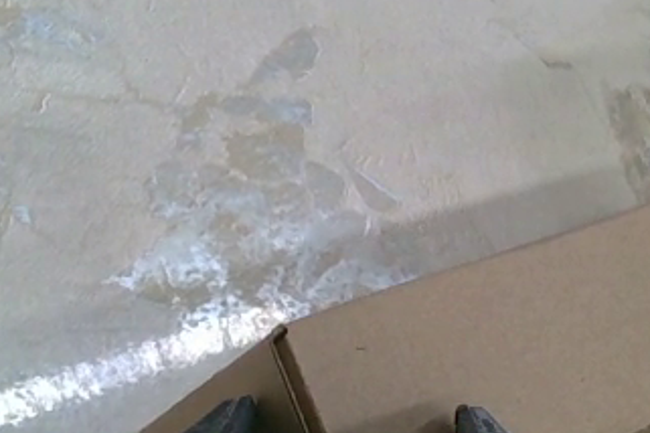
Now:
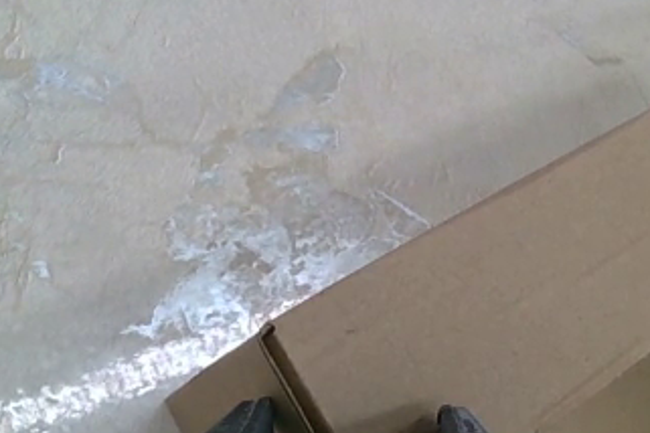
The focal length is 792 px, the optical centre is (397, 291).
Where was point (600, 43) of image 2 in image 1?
[552, 48]
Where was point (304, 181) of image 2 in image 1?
[281, 150]
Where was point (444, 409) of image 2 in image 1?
moved
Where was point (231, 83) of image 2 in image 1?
[213, 52]
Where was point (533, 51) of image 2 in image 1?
[493, 49]
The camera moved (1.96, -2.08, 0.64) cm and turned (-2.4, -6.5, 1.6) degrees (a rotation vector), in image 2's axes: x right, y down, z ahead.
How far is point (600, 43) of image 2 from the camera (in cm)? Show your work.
Match in image 1: (552, 48)
Lens distortion: small
With the camera's turn undone = (552, 48) rotated by (2.4, 6.5, -1.6) degrees = (643, -2)
Shift in y = -2 - 43 = -45 px
Pixels from centre = -2 - 291 = -293 px
Depth = (focal length * move down - pixels from centre * move ahead) / shift = (792 * (-2.08) - (-293) * 0.64) / (-45) = (-1647.36 - (-187.52)) / (-45) = -1459.84 / (-45) = 32.4 cm
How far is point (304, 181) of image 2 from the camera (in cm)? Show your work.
Match in image 1: (281, 150)
Lens distortion: small
With the camera's turn undone = (281, 150) rotated by (2.4, 6.5, -1.6) degrees = (367, 119)
Shift in x = 367 - 304 = 63 px
Pixels from centre = 367 - 397 = -30 px
Depth = (focal length * move right - pixels from centre * move ahead) / shift = (792 * 1.96 - (-30) * 0.64) / 63 = (1552.32 - (-19.2)) / 63 = 1571.52 / 63 = 24.9 cm
